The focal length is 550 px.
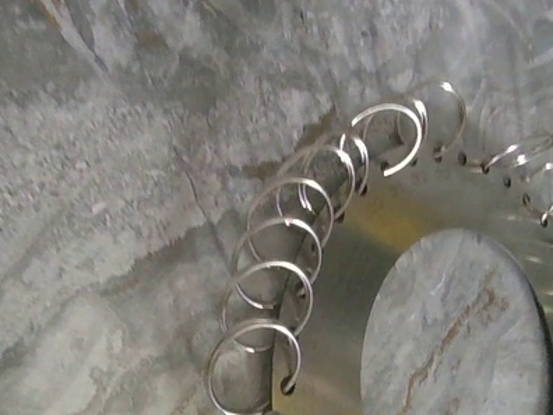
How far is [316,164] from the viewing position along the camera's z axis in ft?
0.48

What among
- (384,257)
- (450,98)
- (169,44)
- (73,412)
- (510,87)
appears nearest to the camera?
(73,412)

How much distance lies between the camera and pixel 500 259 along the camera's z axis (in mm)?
181

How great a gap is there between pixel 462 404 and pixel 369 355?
0.127 ft

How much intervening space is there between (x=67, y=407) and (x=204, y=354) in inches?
1.20

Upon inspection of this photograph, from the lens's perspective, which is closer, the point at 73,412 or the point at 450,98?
the point at 73,412

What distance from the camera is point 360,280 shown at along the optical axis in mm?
142

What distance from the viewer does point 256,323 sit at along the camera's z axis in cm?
12.6

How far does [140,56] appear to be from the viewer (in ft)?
0.41

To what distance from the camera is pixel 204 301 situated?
4.76 inches

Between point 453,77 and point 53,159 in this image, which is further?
point 453,77

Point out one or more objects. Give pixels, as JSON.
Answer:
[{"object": "keyring", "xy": [355, 273]}]

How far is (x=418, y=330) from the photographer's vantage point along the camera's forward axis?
15.5cm

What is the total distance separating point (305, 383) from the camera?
126 mm

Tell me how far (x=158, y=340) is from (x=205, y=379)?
0.55 inches

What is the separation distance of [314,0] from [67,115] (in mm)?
79

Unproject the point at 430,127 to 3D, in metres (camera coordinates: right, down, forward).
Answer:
(0.047, -0.024, 0.173)

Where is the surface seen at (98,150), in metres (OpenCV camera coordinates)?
(-0.037, -0.012, 0.114)
